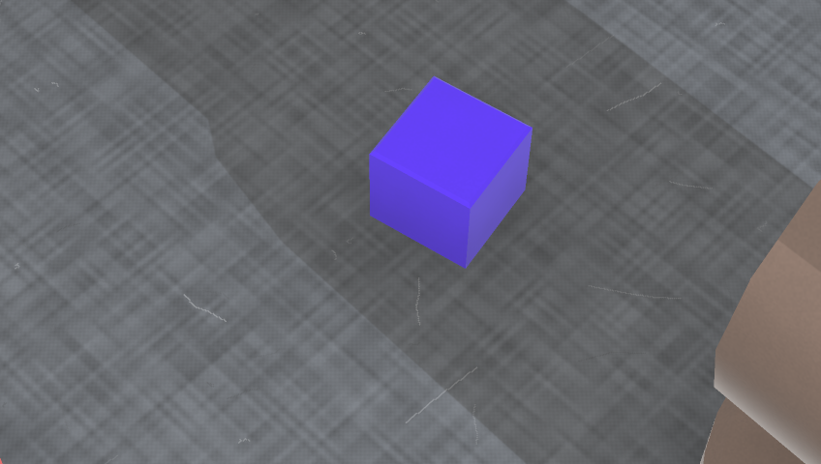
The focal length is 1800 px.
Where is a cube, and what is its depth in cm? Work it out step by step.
Pixel: (449, 171)
Endpoints: (410, 237), (485, 102)
Size in the image = sqrt((485 - 410)**2 + (237 - 102)**2) = 154 px
Physical size ~ 4.4 cm
Distance from the camera = focal length * physical size / size in the image = 1800 * 4.4 / 154 = 51.4 cm
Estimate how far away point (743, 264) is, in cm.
50.9
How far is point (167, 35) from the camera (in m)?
0.551
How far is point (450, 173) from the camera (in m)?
0.485
